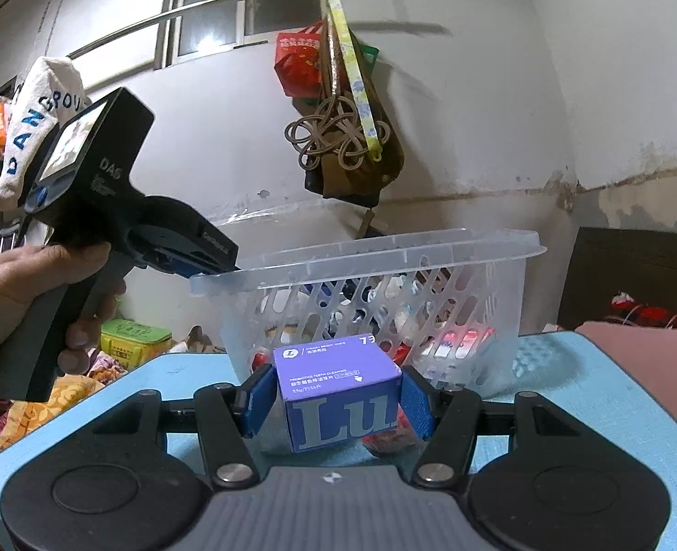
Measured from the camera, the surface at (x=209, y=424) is 0.074 m away.
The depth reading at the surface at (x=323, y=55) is 0.883 m.
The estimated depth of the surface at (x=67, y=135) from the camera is 0.150 m.
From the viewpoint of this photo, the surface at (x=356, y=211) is 1.125 m away.
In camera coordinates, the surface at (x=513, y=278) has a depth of 0.229 m.
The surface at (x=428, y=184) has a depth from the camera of 1.121 m.
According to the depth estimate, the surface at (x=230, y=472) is 0.054 m from the camera.
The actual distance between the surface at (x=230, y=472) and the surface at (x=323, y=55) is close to 1.087 m.
